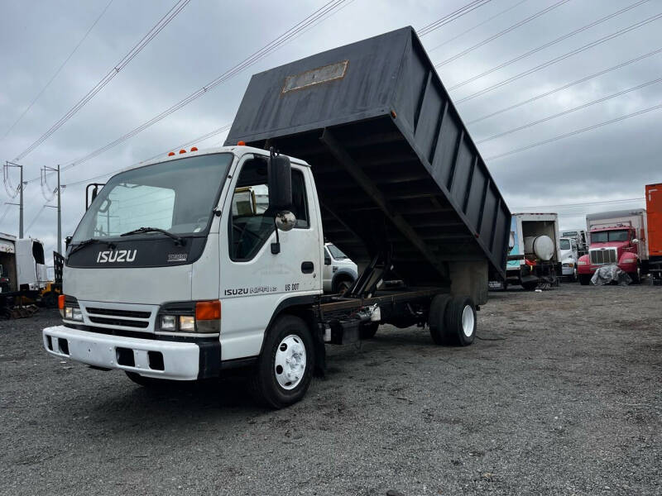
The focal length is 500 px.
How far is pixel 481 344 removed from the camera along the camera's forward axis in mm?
8039

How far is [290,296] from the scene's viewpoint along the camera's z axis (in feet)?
15.4

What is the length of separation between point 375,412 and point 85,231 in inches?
124

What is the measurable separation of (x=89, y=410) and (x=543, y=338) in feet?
22.2

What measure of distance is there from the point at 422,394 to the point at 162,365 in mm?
2649

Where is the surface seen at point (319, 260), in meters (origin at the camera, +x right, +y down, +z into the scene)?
(-0.11, 0.13, 5.17)

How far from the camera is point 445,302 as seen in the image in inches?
303

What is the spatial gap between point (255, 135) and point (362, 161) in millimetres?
1370

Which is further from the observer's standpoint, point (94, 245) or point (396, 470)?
point (94, 245)

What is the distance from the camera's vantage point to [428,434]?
3.96 meters

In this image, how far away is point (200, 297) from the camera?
3.87m

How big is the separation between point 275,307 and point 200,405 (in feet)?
4.51

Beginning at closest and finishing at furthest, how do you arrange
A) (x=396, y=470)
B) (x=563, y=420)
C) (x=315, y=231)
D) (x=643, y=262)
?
(x=396, y=470)
(x=563, y=420)
(x=315, y=231)
(x=643, y=262)

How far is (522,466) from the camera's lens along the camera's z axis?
131 inches

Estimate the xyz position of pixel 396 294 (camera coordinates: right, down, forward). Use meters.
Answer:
(0.95, 0.68, 7.28)

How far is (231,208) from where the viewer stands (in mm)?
4176

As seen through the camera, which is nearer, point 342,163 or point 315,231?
point 315,231

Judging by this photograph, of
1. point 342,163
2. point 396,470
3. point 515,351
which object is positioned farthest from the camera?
point 515,351

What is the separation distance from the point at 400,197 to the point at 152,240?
3.74 metres

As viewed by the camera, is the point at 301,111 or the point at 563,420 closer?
the point at 563,420

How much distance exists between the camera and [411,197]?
6.82 metres

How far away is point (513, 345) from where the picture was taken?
7.71 meters

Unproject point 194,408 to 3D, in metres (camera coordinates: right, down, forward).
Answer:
(-1.32, 1.56, 4.87)
